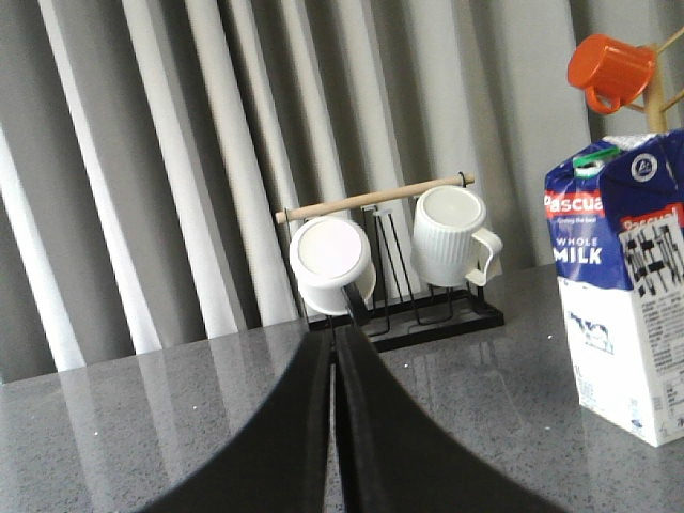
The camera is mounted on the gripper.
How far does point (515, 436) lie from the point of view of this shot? about 38.7 centimeters
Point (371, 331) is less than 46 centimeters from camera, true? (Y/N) N
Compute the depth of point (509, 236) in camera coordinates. about 82.5 centimeters
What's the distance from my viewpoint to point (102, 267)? about 77.7 centimeters
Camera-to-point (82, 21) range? about 72.7 centimeters
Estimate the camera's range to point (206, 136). about 77.4 centimeters
